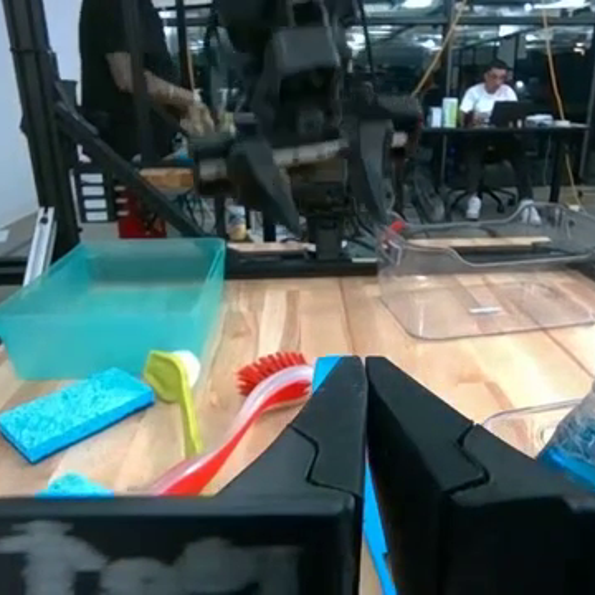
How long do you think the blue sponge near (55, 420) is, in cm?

Looks like 10.5 centimetres.

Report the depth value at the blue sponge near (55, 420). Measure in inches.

16.1 inches, roughly.

